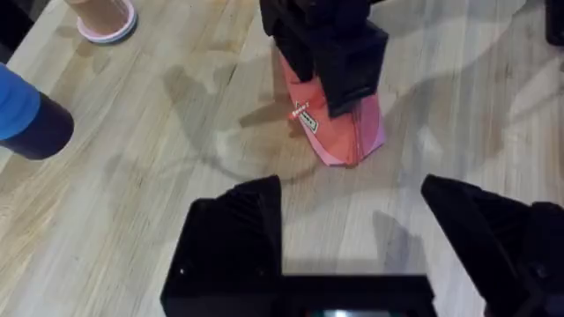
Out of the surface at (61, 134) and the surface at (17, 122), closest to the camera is the surface at (17, 122).
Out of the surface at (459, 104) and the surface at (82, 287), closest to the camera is the surface at (82, 287).
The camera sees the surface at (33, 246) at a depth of 14 inches.
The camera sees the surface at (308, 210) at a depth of 14 inches.
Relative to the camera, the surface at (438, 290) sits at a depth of 12 inches.
